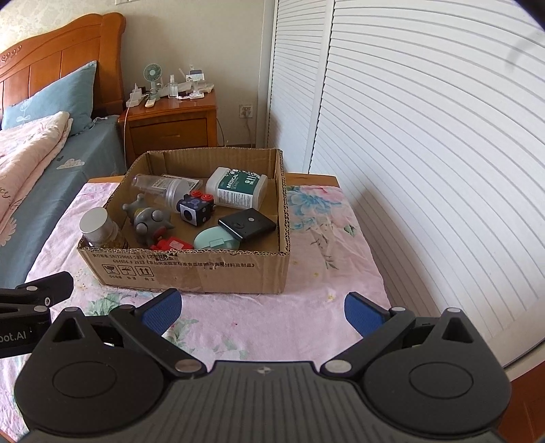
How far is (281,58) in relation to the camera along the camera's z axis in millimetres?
1065

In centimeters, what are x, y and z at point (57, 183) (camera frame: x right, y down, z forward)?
(-68.5, -16.5, 62.5)

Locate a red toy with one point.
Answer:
[170,245]

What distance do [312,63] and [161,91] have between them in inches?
32.85

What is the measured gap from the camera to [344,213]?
42.1 centimetres

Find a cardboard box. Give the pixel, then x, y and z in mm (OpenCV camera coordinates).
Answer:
(211, 271), at (-56, 40, 267)

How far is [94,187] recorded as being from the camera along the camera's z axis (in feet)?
1.490

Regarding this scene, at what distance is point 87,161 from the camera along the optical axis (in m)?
0.740

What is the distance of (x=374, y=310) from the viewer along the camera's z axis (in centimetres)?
10.1

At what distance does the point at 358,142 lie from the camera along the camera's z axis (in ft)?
1.825

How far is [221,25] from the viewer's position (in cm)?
104.0

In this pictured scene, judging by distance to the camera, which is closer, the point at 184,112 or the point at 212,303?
the point at 212,303

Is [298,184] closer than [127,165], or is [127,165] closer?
[298,184]

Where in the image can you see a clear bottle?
(160, 187)

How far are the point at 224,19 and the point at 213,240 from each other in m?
1.384

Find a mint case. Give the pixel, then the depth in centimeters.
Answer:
[215, 238], 31.9 centimeters

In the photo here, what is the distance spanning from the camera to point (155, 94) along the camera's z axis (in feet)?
3.591

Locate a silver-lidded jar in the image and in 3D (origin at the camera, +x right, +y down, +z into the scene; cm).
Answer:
(97,226), at (-18.2, -0.8, 23.6)

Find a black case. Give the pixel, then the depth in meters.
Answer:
(247, 223), 0.336 meters

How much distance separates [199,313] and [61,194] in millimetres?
660

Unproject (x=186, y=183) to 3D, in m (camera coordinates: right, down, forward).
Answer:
(-0.123, -0.079, 0.385)

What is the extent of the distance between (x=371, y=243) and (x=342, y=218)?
0.195 m

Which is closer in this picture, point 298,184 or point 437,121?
point 437,121
